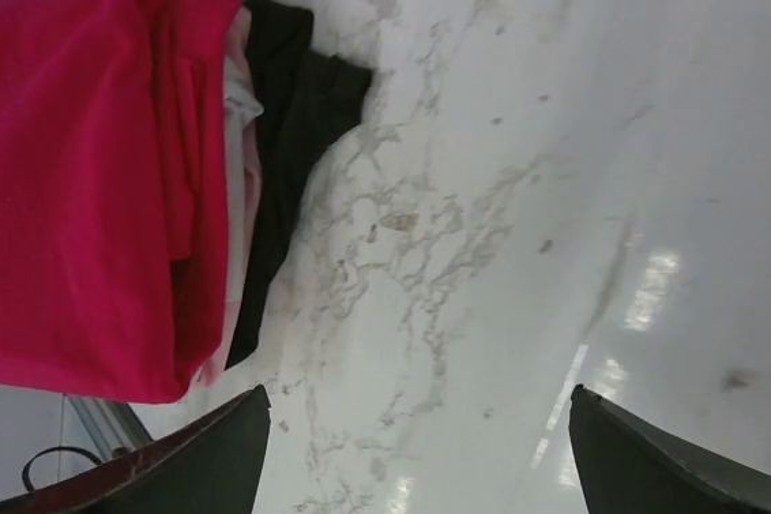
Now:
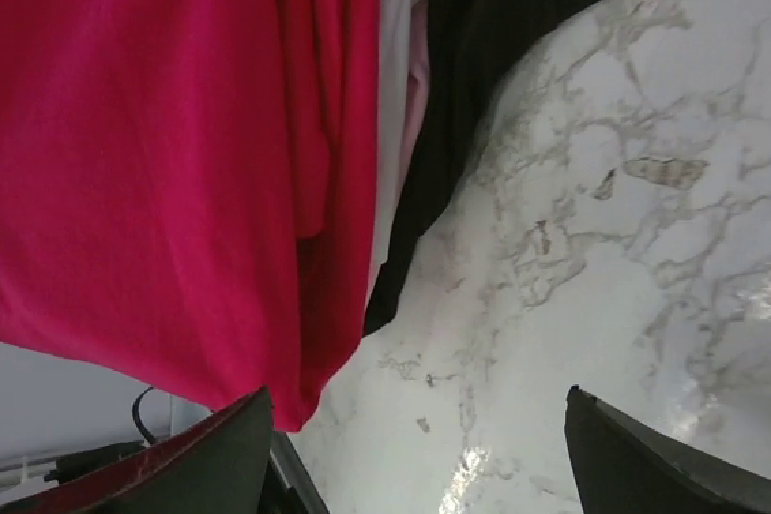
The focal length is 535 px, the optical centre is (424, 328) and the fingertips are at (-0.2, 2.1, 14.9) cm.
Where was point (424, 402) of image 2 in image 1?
[282, 408]
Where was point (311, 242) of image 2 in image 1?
[181, 265]
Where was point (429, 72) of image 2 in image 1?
[261, 170]
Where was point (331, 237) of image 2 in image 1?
[198, 266]
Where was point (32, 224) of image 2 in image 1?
out of view
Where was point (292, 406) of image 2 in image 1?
[167, 384]
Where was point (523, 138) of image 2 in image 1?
[326, 209]
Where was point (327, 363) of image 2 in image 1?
[196, 355]
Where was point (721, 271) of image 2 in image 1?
[431, 277]
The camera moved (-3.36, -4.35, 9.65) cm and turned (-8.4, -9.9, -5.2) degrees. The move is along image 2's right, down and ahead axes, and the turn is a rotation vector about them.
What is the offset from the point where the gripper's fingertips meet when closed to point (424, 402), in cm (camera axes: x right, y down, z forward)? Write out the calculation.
Same point in image 1: (282, 408)
Lens distortion: small
With the camera's turn undone = (282, 408) rotated by (8.4, 9.9, 5.2) degrees = (376, 319)
Shift in y = 319 − 402 = -83 px
Pixels from centre = 319 − 328 = -9 px
Depth = (focal length × move down − pixels from centre × move ahead) / shift = (535 × (-4.35) − (-9) × 9.65) / (-83) = (-2327.25 − (-86.85)) / (-83) = -2240.4 / (-83) = 27.0 cm
Right of the camera = (x − centre x) × depth / focal length = (424 − 424) × 27.0 / 535 = 0.0 cm
Down from the camera = (y − centre y) × depth / focal length = (402 − 328) × 27.0 / 535 = 3.7 cm
From the fingertips = (right, down, depth) − fingertips = (0.0, 3.7, 27.0) − (-0.2, 2.1, 14.9) = (0.2, 1.6, 12.1) cm
Between the fingers? no
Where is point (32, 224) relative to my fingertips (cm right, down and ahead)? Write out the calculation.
Same point in image 1: out of view, so can't triangulate
Estimated depth ≈ 19.5 cm
Right of the camera ≈ -14.5 cm
Down from the camera ≈ -3.9 cm
From the fingertips = (right, down, depth) − fingertips = (-14.5, -3.9, 19.5) − (-0.2, 2.1, 14.9) = (-14.3, -6.0, 4.6) cm
Between the fingers? no
